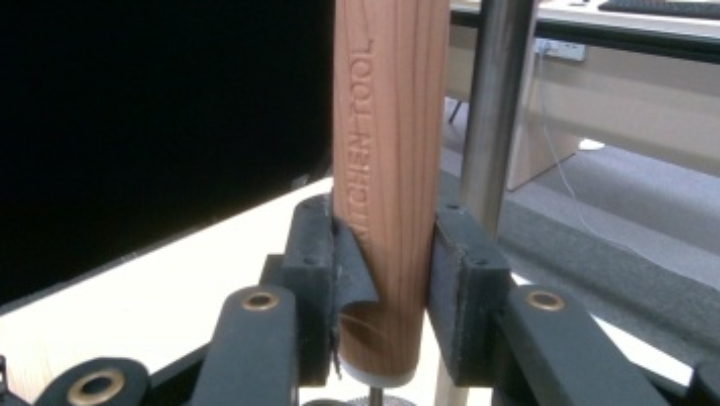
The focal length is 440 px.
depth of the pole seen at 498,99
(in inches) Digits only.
6.7

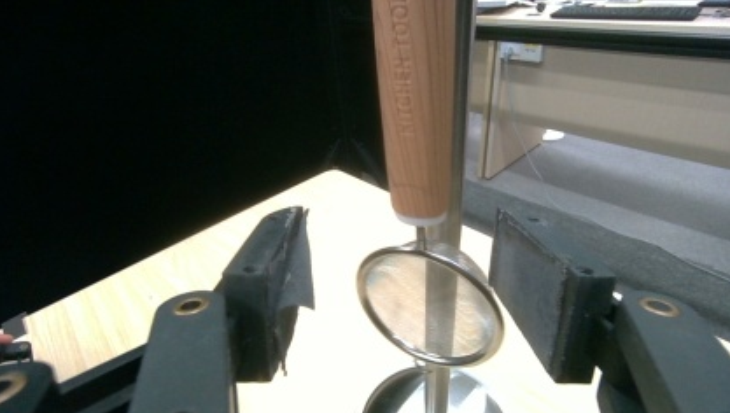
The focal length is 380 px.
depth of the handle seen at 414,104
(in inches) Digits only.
4.4

